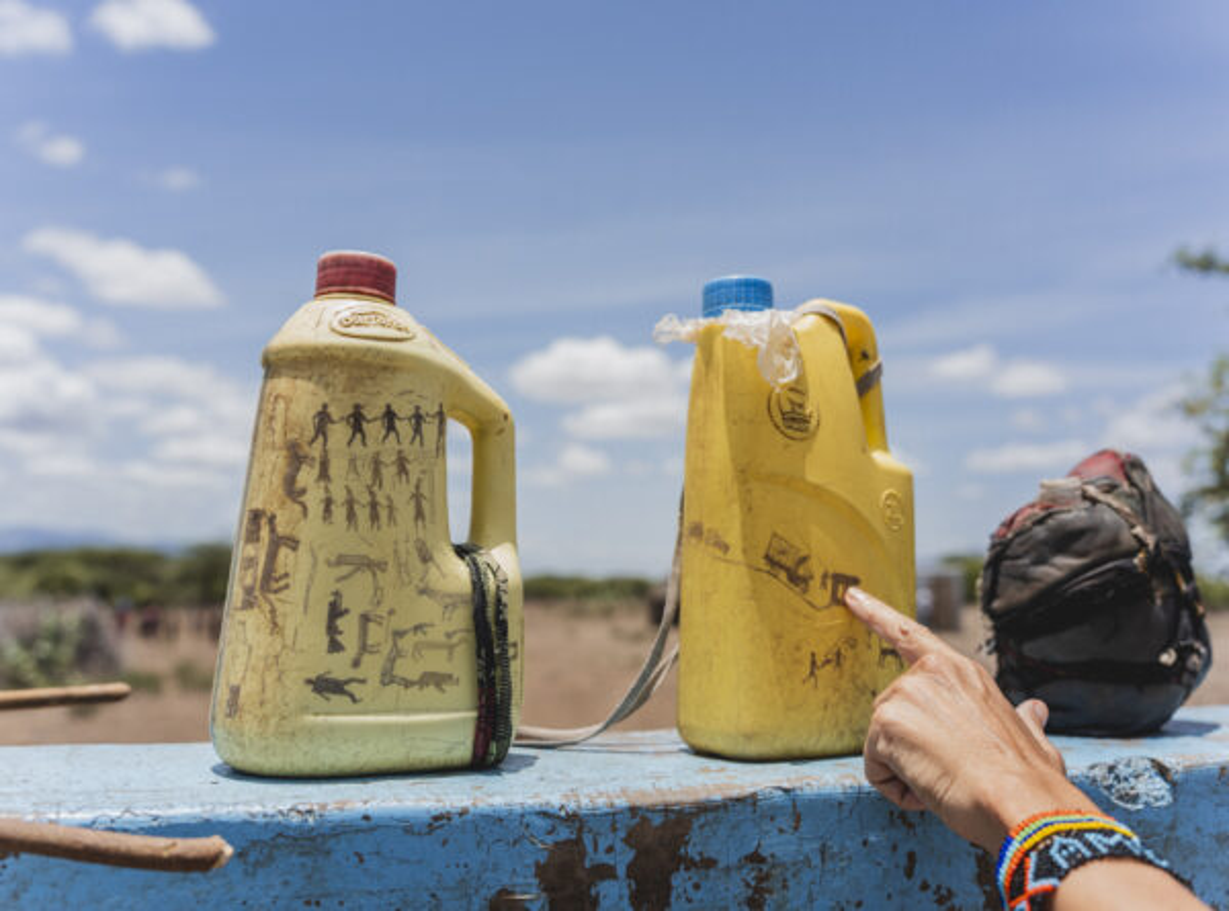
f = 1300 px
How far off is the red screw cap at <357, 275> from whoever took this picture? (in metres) 0.774 metres
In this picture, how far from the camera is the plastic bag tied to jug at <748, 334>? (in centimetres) 80.0 centimetres
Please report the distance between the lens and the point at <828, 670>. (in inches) 31.4 inches
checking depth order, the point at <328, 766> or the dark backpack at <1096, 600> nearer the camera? the point at <328, 766>
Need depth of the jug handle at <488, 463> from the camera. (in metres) 0.807 metres
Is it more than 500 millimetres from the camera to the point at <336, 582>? yes
